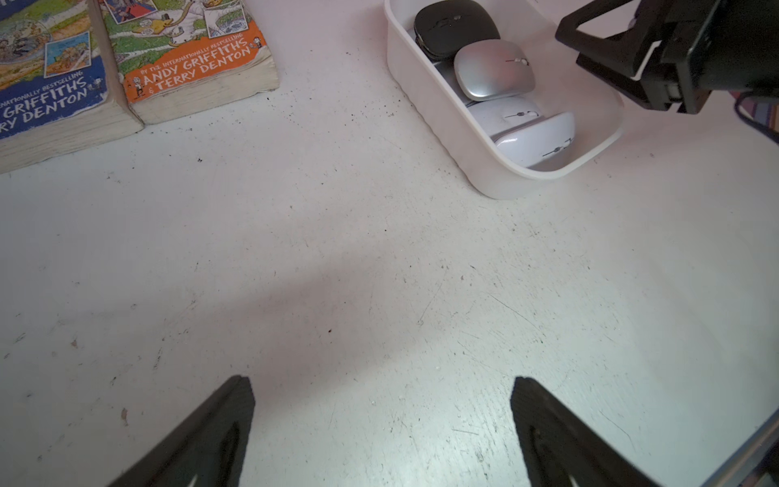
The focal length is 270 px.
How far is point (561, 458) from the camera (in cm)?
7.6
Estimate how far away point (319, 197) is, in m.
0.258
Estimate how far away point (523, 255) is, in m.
0.268
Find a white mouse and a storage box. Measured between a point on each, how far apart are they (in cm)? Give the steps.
White mouse: pixel (528, 144), depth ≈ 25.7 cm
Storage box: pixel (450, 117), depth ≈ 25.5 cm
Offset across the image ≈ 7.8 cm
Depth offset = 25.7 − 25.5 = 0.2 cm
Total distance = √(offset across the image² + depth offset²) = √(7.8² + 0.2²) = 7.8 cm
